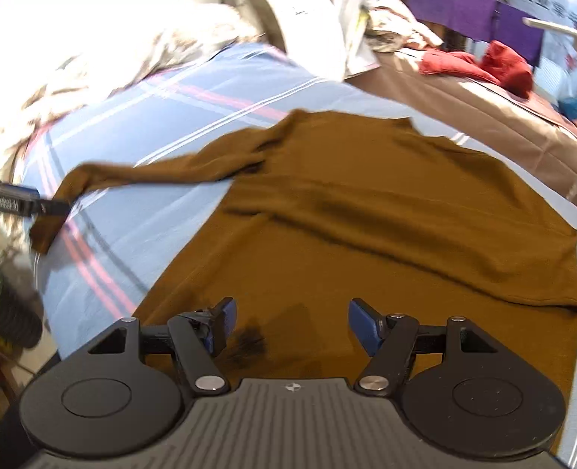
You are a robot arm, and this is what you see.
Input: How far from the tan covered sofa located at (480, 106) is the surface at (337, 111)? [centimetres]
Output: About 75.3 centimetres, straight-line.
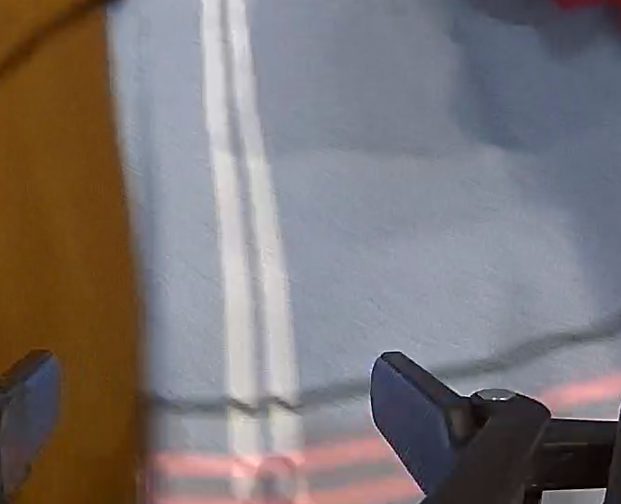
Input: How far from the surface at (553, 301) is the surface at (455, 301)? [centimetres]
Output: About 3.1 centimetres, straight-line.
